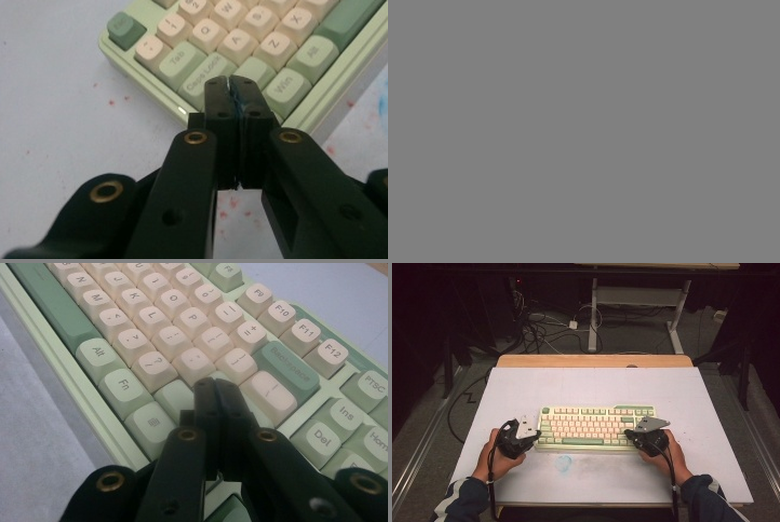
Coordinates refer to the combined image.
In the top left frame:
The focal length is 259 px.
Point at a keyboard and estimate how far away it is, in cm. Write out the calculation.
Position in the image: (272, 25)
Opposite edges: (102, 51), (377, 51)
Span in the image = 377 - 102 = 275 px
Real span ≈ 16.4 cm
Depth = focal length * real span / span in the image = 259 * 16.4 / 275 = 15.4 cm
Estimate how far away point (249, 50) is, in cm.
14.2
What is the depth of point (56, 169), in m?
0.175
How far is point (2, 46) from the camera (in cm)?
24.2
